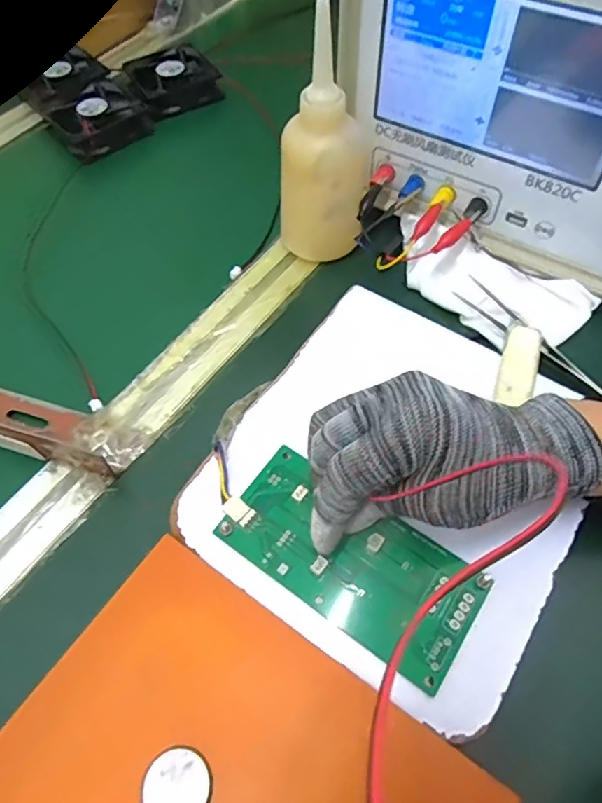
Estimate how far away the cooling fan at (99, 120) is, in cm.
52.4
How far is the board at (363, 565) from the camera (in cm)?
28.3
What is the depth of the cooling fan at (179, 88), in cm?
55.6
